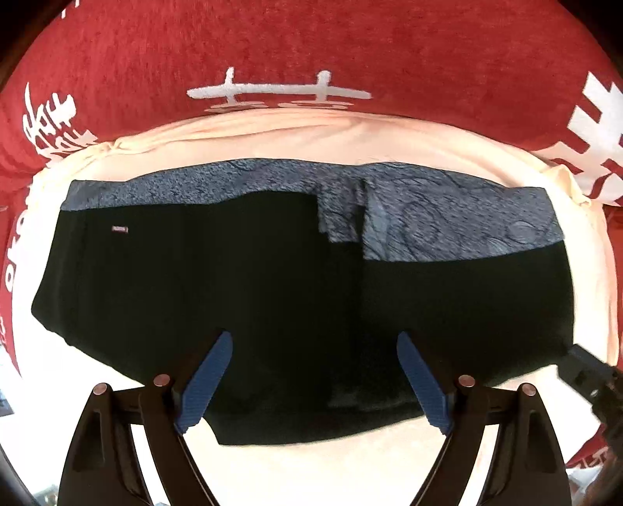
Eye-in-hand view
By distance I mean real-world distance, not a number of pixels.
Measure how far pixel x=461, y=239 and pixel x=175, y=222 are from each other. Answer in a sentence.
As the crow flies, pixel x=461, y=239 to pixel x=175, y=222 is 21.5 centimeters.
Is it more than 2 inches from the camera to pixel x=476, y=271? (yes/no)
Yes
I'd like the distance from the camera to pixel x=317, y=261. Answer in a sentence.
From the viewpoint of this photo, pixel x=317, y=261 is 14.6 centimeters away.
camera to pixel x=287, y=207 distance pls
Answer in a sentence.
The estimated depth of pixel x=287, y=207 from the camera is 15.8 centimeters.
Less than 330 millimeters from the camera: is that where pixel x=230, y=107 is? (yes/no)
Yes
